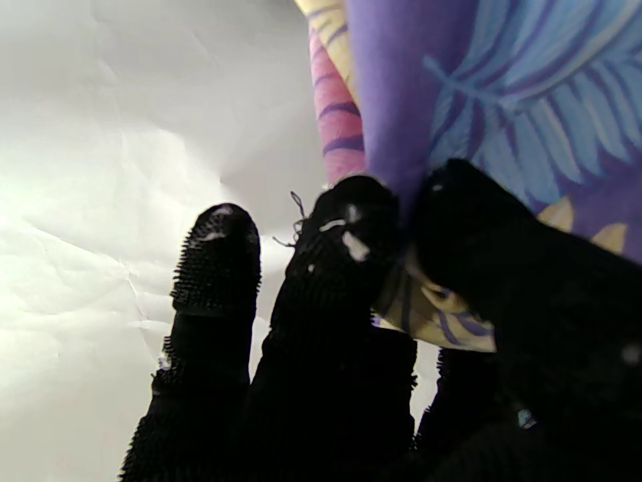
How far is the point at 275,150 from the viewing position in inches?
23.73

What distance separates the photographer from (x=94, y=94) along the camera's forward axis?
0.46 m

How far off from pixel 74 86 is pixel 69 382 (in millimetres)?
450

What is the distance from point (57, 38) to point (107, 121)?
96 mm

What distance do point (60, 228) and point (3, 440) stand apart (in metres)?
0.37

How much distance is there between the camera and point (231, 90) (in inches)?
20.61

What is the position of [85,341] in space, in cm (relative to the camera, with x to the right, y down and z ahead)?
(-36.8, 15.8, 59.3)

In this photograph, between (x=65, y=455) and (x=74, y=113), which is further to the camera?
(x=65, y=455)

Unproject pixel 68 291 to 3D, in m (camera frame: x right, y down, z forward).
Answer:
(-0.365, 0.073, 0.550)

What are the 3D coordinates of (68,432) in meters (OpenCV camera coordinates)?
(-0.416, 0.317, 0.621)

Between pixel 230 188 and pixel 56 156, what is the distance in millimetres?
214

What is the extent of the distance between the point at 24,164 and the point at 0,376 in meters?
0.33

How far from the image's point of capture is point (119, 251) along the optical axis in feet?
1.82

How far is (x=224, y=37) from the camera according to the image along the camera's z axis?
50.3 centimetres

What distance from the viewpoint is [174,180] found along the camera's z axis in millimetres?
532

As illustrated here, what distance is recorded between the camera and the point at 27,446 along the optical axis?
23.70 inches

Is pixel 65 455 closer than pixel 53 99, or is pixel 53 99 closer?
pixel 53 99

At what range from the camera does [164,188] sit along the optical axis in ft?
1.75

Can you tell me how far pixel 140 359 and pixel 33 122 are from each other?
0.39m

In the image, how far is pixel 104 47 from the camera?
45.0 centimetres
